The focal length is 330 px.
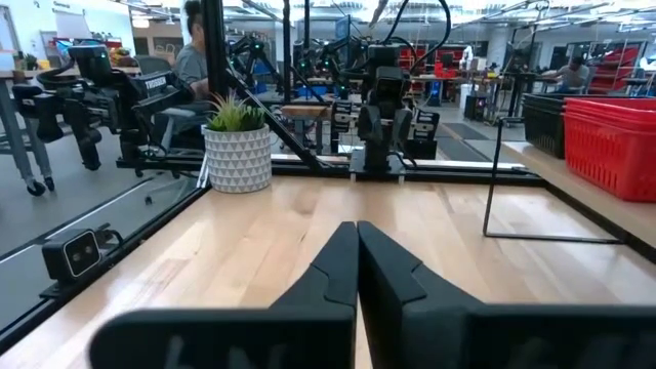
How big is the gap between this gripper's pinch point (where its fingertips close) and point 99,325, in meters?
0.343

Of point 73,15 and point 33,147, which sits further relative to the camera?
point 73,15

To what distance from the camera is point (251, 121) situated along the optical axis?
2.128ft

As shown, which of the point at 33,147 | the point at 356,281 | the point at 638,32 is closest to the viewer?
the point at 356,281

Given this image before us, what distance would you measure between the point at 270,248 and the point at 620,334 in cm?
44.8

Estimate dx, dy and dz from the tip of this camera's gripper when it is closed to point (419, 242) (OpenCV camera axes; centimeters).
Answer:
(12.4, 6.5, 38.0)

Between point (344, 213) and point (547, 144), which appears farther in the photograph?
point (344, 213)

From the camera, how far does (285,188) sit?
27.10 inches

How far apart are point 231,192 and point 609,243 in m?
0.634

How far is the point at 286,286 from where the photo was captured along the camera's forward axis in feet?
1.267

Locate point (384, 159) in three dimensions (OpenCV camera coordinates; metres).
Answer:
(0.126, -0.058, 0.739)

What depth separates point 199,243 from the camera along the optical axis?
47.8cm

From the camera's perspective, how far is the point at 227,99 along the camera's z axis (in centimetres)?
68.5

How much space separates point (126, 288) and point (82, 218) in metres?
2.197

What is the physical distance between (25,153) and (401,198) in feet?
9.814

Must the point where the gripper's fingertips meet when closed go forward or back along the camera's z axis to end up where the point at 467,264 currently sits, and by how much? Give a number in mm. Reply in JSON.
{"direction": "forward", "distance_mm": 323}

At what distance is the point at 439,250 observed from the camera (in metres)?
0.467

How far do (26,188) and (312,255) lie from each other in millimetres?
3176

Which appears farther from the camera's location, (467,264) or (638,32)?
(638,32)

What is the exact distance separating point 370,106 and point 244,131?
24.0cm

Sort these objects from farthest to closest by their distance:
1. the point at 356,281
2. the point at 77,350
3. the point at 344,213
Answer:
1. the point at 344,213
2. the point at 77,350
3. the point at 356,281

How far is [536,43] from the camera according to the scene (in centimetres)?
383.9

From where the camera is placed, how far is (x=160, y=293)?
14.72 inches

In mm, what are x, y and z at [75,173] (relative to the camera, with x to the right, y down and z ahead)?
(-2272, -107, 2967)

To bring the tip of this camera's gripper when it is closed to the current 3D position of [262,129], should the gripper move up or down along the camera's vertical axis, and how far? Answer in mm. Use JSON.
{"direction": "up", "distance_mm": 126}

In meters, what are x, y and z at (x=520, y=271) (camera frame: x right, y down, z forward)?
(0.245, 0.109, 0.421)

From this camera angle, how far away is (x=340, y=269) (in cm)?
7.3
